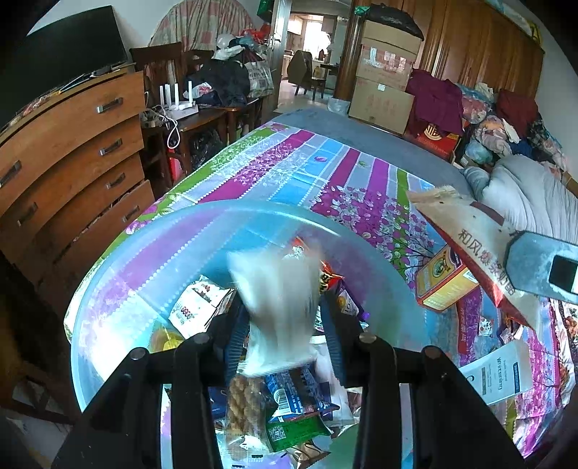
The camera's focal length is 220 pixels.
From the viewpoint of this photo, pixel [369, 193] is 56.3 cm away.
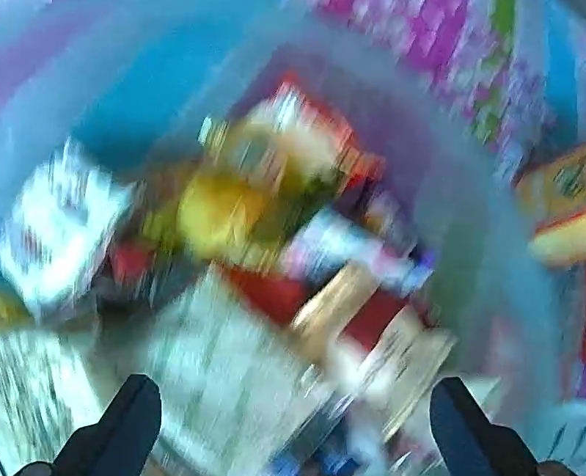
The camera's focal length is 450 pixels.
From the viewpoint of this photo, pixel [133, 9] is 34.6 cm away.
